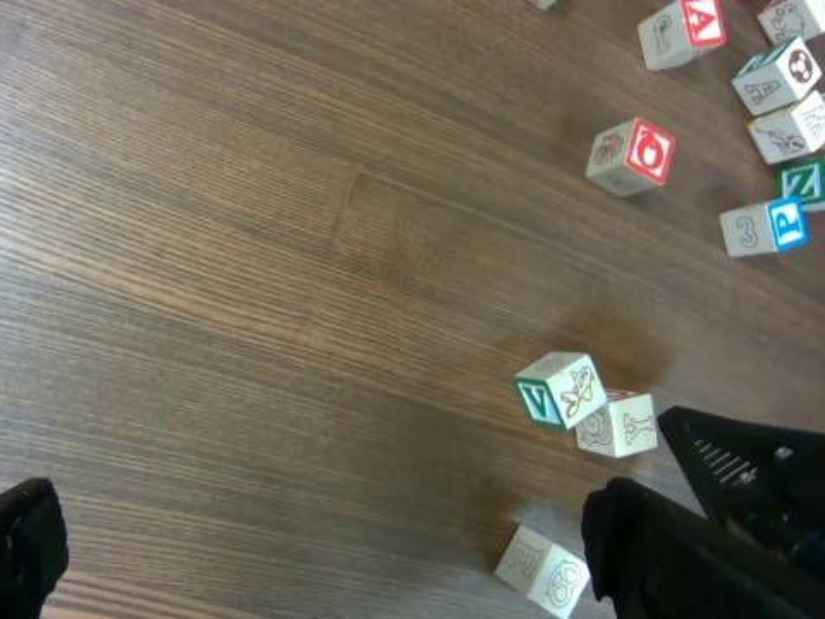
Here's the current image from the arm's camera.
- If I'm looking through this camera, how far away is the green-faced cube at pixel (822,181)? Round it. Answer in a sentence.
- As far as I can tell, the green-faced cube at pixel (822,181) is 0.35 meters from the camera.
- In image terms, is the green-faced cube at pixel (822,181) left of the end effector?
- no
